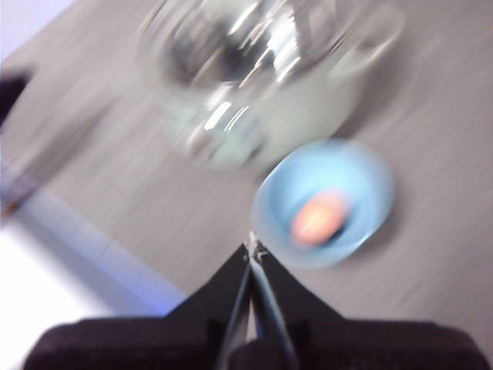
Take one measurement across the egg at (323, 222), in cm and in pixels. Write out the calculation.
True size ≈ 4.2 cm
Edge pixels: (304, 205), (335, 233)
Size in the image = √((335 − 304)² + (233 − 205)²) = 42 px
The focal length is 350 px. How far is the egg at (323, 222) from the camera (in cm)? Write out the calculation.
Distance from the camera = focal length × true size / size in the image = 350 × 4.2 / 42 = 35.0 cm
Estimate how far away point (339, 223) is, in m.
0.35
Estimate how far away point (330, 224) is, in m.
0.35
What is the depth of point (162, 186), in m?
0.46
